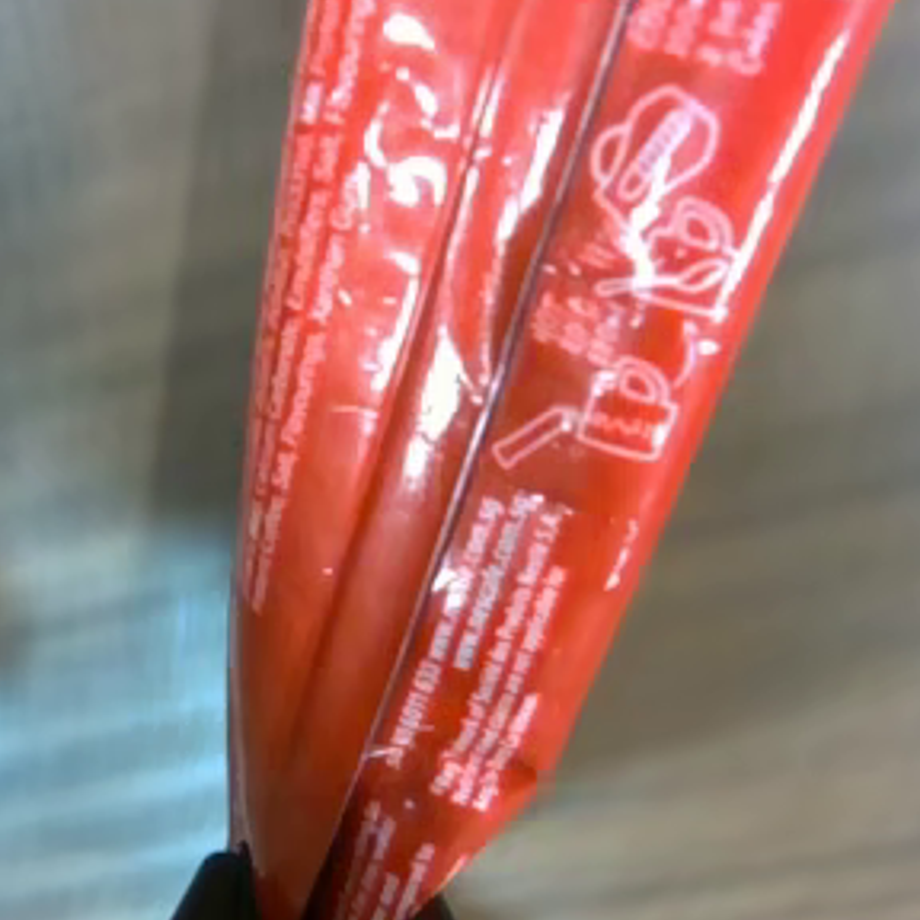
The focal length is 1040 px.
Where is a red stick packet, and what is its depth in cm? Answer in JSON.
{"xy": [570, 107], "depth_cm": 5.8}
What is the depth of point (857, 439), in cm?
7.8
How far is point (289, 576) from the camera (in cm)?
7.2
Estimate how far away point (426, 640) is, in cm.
6.9
